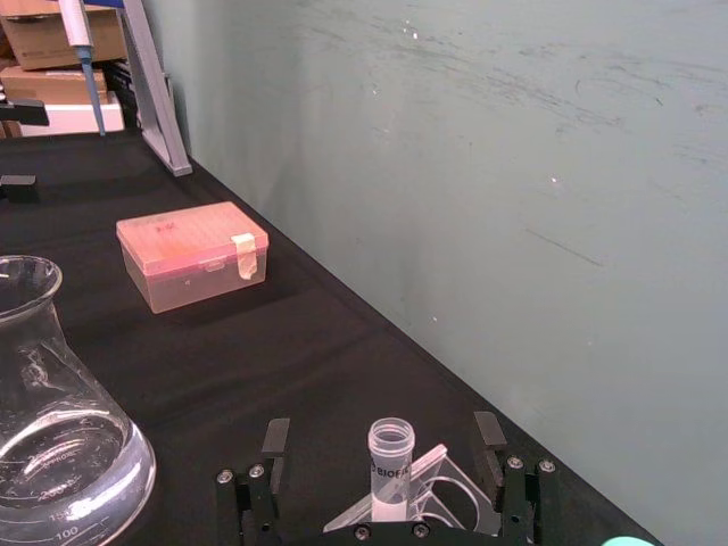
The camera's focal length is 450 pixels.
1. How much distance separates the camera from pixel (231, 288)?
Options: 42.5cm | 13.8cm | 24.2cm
42.5cm
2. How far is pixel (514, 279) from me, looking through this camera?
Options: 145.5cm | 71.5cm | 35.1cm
71.5cm
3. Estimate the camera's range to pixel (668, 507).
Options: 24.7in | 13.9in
24.7in
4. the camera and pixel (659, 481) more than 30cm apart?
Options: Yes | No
Yes
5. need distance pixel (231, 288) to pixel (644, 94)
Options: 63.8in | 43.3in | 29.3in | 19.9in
19.9in
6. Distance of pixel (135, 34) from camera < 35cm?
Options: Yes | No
No
